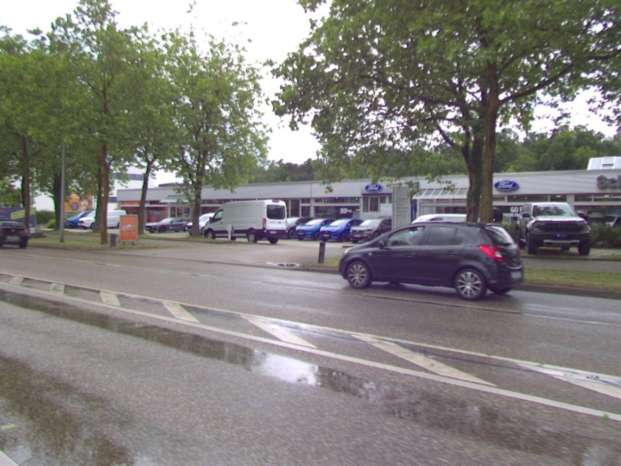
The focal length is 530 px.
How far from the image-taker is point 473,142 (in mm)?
19987

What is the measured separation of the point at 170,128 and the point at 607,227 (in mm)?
19766

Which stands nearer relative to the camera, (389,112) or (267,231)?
(389,112)

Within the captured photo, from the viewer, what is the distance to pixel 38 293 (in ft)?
33.3

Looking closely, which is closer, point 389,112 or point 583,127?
point 389,112

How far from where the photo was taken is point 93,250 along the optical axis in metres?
24.6

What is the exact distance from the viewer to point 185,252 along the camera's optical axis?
22.7 meters

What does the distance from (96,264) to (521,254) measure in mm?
13142

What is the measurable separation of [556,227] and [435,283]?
9821 mm

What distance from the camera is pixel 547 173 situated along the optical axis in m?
32.0

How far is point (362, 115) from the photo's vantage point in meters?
17.5

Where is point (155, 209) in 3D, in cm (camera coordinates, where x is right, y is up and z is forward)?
(-1948, 293, 6690)

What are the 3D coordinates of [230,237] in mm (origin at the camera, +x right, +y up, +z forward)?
(-4821, -240, 32272)

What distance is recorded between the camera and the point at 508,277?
9363 millimetres

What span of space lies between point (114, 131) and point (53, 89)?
5.03 metres

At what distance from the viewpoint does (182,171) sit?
3286 cm

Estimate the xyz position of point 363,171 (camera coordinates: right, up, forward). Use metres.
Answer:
(2.14, 2.39, 21.07)

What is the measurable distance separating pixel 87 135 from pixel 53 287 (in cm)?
1334

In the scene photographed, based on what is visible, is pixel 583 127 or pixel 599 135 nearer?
pixel 599 135

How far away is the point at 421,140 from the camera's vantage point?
19.1 metres

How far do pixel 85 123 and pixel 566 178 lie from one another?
2642 centimetres

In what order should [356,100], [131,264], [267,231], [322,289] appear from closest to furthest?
[322,289]
[131,264]
[356,100]
[267,231]

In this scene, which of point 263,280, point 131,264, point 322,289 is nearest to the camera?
point 322,289
